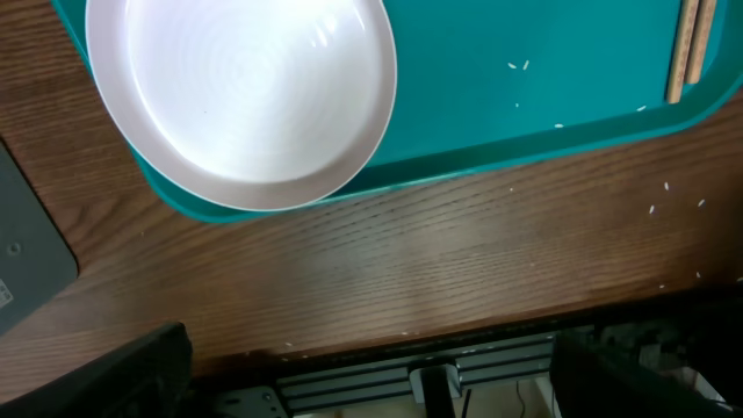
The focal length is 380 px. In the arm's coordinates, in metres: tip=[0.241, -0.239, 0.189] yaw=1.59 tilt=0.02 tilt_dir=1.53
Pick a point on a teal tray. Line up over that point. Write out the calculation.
Teal tray: pixel (594, 44)
Going straight down, the gripper lands at: (365, 144)
Error right in the picture ≈ 0.149 m
Error up in the picture ≈ 0.063 m
Picture right, in the arm's axes = (cos(yaw), sin(yaw)) = (cos(1.59), sin(1.59)) = (-0.019, 1.000)
Picture up, in the arm's axes = (-sin(yaw), cos(yaw)) = (-1.000, -0.019)
Move = error right × picture right + error up × picture up = 0.149 × (-0.019, 1.000) + 0.063 × (-1.000, -0.019) = (-0.066, 0.148) m
Target = tip + move = (0.241, -0.239) + (-0.066, 0.148) = (0.175, -0.091) m
Distance to move = √((-0.066)² + 0.148²) = 0.162 m
Lined up to begin with (within 0.02 m)? 0.162 ≥ 0.02, so no
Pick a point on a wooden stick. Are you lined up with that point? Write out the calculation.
Wooden stick: pixel (687, 17)
Going straight down, the gripper lands at: (365, 144)
Error right in the picture ≈ 0.201 m
Error up in the picture ≈ 0.078 m
Picture right, in the arm's axes = (cos(yaw), sin(yaw)) = (cos(1.59), sin(1.59)) = (-0.019, 1.000)
Picture up, in the arm's axes = (-sin(yaw), cos(yaw)) = (-1.000, -0.019)
Move = error right × picture right + error up × picture up = 0.201 × (-0.019, 1.000) + 0.078 × (-1.000, -0.019) = (-0.082, 0.200) m
Target = tip + move = (0.241, -0.239) + (-0.082, 0.200) = (0.159, -0.039) m
Distance to move = √((-0.082)² + 0.200²) = 0.216 m
Lined up (within 0.02 m)? 0.216 ≥ 0.02, so no
